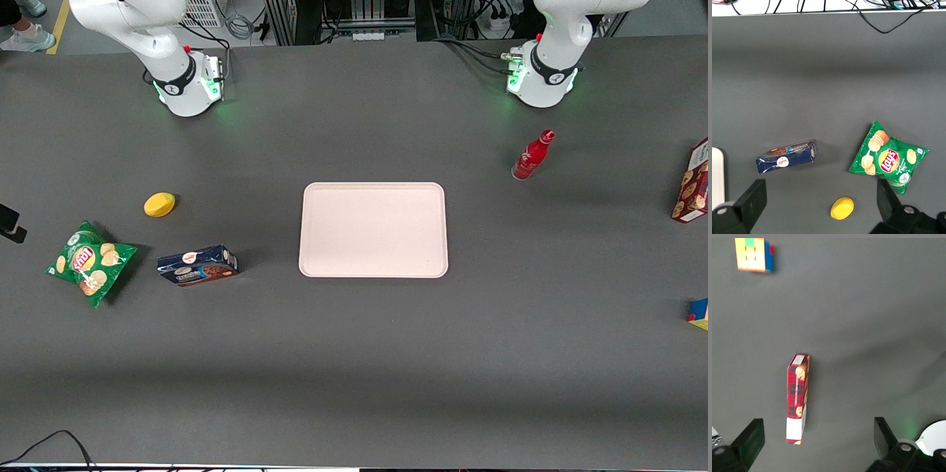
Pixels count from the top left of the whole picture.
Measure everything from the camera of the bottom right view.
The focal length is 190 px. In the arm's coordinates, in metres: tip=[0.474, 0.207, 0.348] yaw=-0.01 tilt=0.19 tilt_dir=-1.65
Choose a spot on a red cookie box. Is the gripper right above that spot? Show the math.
Red cookie box: at (797, 399)
Where the gripper would land: (827, 330)
Gap right in the picture ≈ -0.074 m
Gap up in the picture ≈ -0.150 m
Picture right, in the arm's axes = (cos(yaw), sin(yaw)) = (cos(-0.01), sin(-0.01)) = (1.000, -0.010)
Picture up, in the arm's axes = (-sin(yaw), cos(yaw)) = (0.010, 1.000)
Move = gap right * picture right + gap up * picture up = -0.074 * (1.000, -0.010) + (-0.150) * (0.010, 1.000) = (-0.075, -0.149) m
Target = tip + move = (0.474, 0.207) + (-0.075, -0.149) = (0.399, 0.058) m
Length of the move = sqrt((-0.075)^2 + (-0.149)^2) = 0.167 m
Lined up (within 0.02 m)? 0.167 >= 0.02, so no
